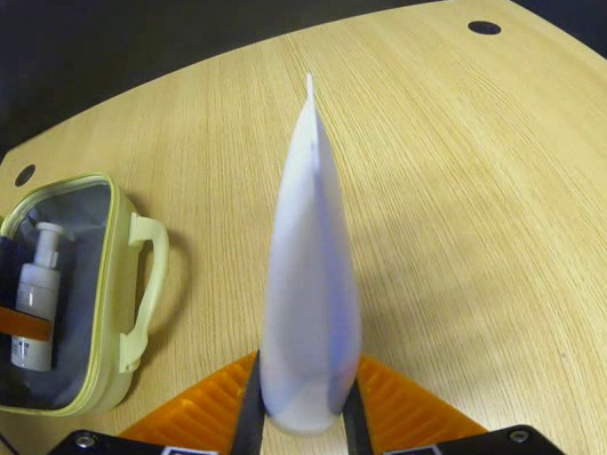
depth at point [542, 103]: 38.4 centimetres.
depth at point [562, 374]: 22.4 centimetres.
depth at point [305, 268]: 10.8 centimetres.
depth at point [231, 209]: 40.3 centimetres.
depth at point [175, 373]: 30.9 centimetres.
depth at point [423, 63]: 46.8 centimetres.
